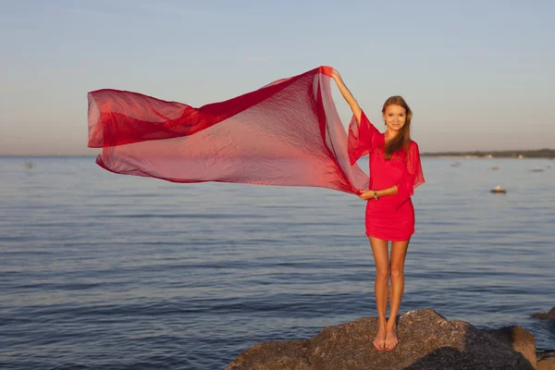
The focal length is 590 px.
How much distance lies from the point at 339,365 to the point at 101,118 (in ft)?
14.4

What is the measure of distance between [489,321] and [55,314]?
10.7m

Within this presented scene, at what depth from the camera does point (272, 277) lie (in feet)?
64.1

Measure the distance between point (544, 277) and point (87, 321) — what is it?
48.6 ft

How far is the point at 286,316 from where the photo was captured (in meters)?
14.5

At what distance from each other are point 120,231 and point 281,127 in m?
25.0

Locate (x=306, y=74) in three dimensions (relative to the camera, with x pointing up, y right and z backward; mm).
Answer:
(1453, 383, -7789)

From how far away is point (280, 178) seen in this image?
8008mm

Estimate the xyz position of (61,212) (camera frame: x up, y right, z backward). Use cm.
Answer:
(-190, -1508, -4138)

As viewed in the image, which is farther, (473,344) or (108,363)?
(108,363)

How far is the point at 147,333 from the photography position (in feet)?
42.5

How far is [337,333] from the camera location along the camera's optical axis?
25.5ft

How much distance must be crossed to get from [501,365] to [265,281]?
1225 cm

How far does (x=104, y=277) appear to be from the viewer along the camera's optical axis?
19391mm

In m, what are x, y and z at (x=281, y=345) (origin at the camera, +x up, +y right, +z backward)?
(-2.19, 0.06, -8.09)

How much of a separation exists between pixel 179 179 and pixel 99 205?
134 feet

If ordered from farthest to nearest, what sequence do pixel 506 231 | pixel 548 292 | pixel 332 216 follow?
pixel 332 216 > pixel 506 231 > pixel 548 292

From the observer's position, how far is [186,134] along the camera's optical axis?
804 cm

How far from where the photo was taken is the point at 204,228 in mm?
32875

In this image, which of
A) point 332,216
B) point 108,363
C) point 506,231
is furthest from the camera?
point 332,216

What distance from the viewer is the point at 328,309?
15.3 meters

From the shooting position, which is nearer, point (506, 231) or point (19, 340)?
point (19, 340)

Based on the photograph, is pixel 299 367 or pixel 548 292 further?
pixel 548 292
